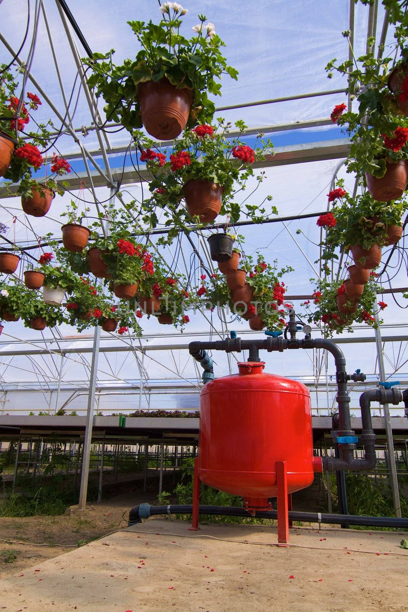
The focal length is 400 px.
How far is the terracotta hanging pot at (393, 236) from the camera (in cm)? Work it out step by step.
Endpoints: (393, 225), (393, 245)
Physical size ≈ 20.5 cm
Apparent size = 245 - 225 = 20 px
Distance from the camera = focal length · physical size / apparent size = 400 · 20.5 / 20 = 410.0 cm
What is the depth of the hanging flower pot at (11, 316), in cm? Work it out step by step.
Endpoints: (1, 313), (18, 320)
Physical size ≈ 31.8 cm
Apparent size = √((18 - 1)² + (320 - 313)²) = 18 px
Distance from the camera = focal length · physical size / apparent size = 400 · 31.8 / 18 = 706.7 cm
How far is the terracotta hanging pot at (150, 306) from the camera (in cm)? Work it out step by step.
Endpoints: (139, 304), (160, 304)
Physical size ≈ 31.3 cm
Apparent size = 160 - 139 = 21 px
Distance from the camera = focal length · physical size / apparent size = 400 · 31.3 / 21 = 596.2 cm
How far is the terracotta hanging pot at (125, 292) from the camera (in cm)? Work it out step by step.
Endpoints: (113, 290), (137, 290)
Physical size ≈ 31.8 cm
Apparent size = 137 - 113 = 24 px
Distance from the camera = focal length · physical size / apparent size = 400 · 31.8 / 24 = 530.0 cm
